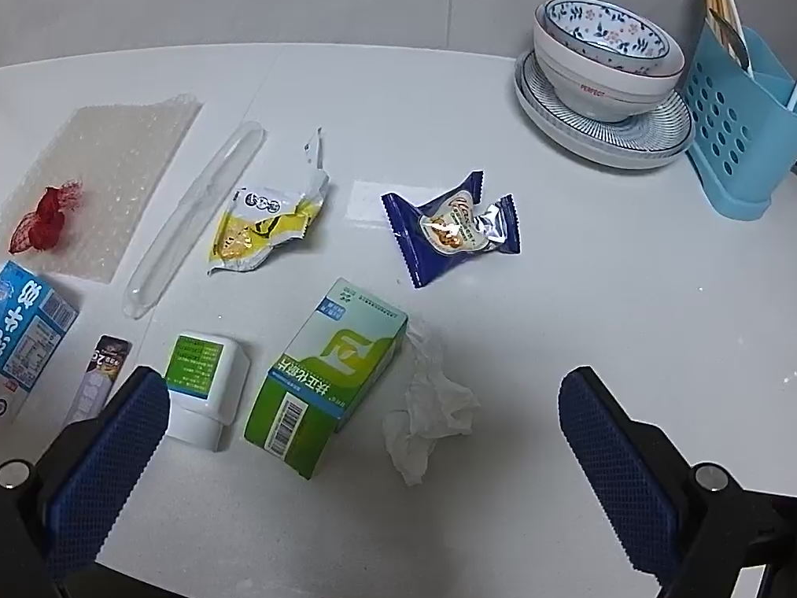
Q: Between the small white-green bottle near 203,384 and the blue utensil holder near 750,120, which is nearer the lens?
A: In the comparison between the blue utensil holder near 750,120 and the small white-green bottle near 203,384, the closer to the camera is the small white-green bottle.
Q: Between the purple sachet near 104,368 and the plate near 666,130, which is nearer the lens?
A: In the comparison between the plate near 666,130 and the purple sachet near 104,368, the closer to the camera is the purple sachet.
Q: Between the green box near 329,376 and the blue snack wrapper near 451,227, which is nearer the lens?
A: In the comparison between the blue snack wrapper near 451,227 and the green box near 329,376, the closer to the camera is the green box.
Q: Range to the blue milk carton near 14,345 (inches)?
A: The blue milk carton near 14,345 has a depth from the camera of 10.6 inches.
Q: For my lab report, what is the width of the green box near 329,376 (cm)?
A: To fit around the green box near 329,376, the fingers should spread 5.0 centimeters.
